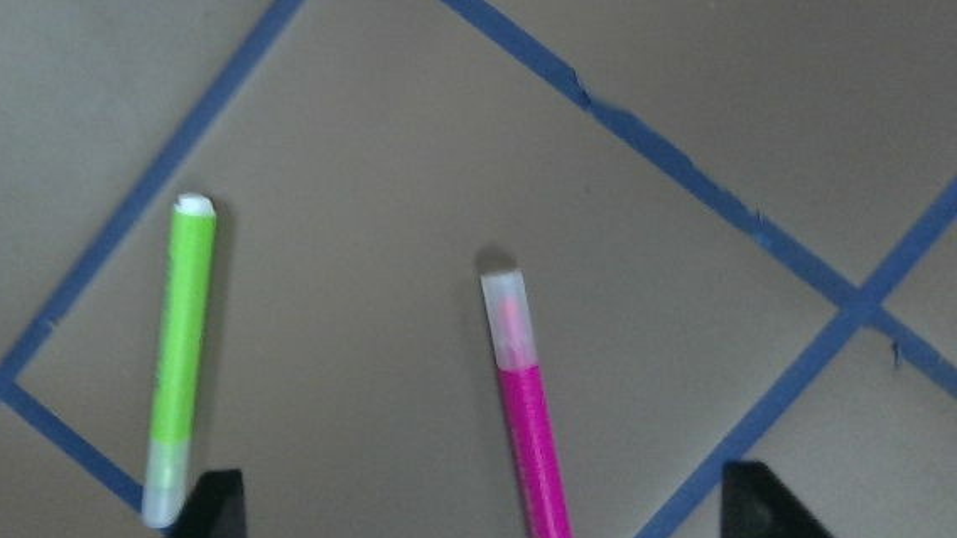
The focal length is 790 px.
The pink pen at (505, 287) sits 12in from the camera.
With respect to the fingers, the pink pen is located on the right.
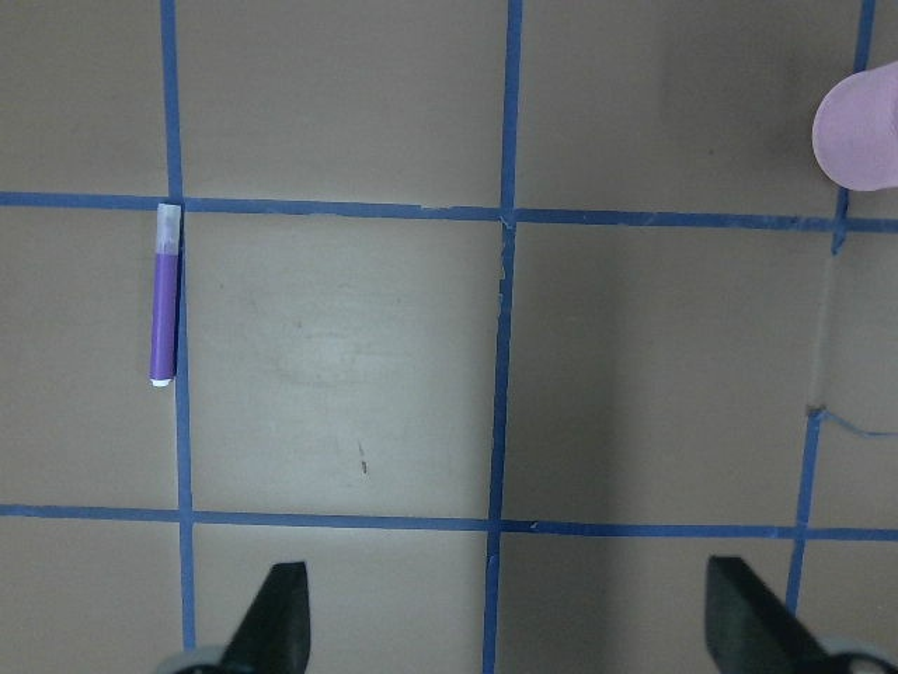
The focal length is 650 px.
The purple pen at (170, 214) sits 18in from the camera.
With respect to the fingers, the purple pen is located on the left.
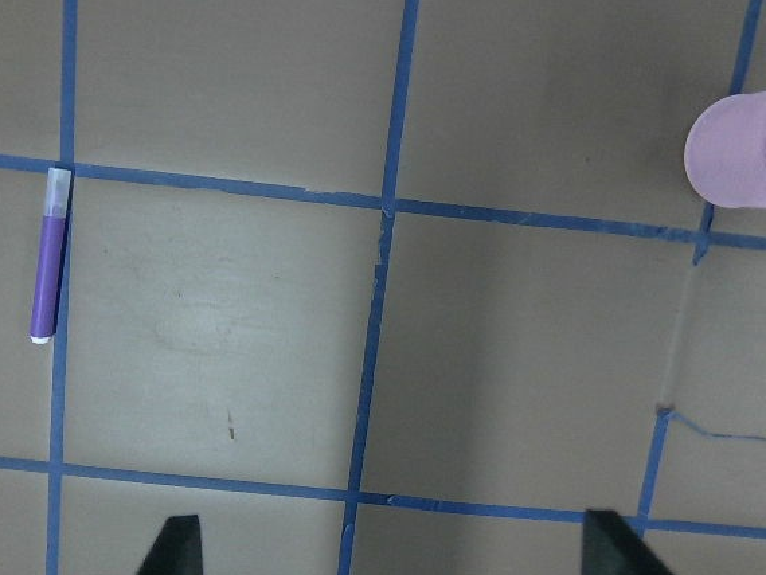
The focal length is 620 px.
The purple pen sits 18in from the camera.
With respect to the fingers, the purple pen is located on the left.
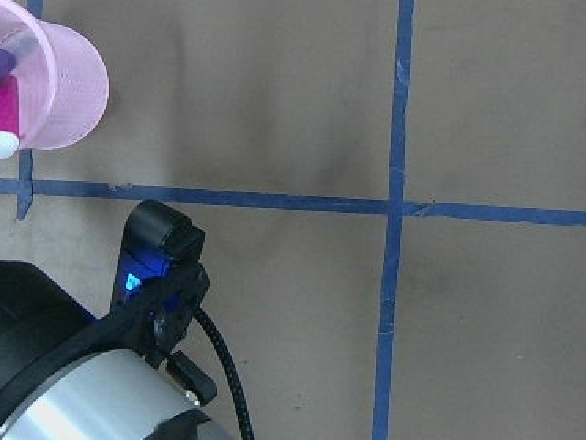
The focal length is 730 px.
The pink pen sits 16in from the camera.
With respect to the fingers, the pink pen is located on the left.
